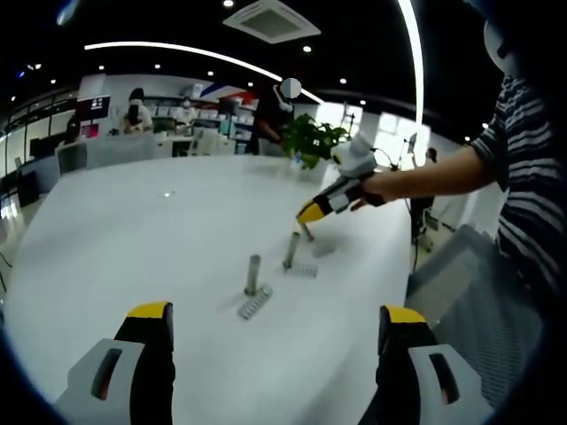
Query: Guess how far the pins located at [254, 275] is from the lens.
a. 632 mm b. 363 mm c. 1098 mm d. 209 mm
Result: d
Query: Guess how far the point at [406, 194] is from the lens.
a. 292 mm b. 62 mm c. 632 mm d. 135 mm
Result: a
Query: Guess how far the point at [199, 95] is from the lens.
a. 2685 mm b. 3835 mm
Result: b
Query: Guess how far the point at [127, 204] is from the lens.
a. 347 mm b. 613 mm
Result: a
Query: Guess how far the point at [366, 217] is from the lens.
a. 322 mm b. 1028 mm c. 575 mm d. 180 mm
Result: c
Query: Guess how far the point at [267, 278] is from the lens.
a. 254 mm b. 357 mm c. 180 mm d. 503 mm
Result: a
